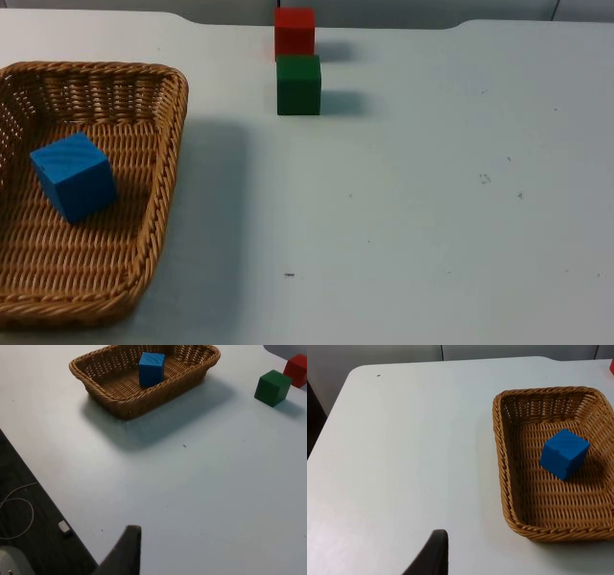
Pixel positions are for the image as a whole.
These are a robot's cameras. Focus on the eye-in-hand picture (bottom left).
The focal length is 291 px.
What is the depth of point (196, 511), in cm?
45.2
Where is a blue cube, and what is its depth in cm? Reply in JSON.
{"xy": [151, 368], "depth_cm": 61.9}
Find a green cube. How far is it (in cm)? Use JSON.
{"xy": [273, 387], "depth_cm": 60.5}
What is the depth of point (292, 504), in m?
0.465
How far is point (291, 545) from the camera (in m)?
0.417
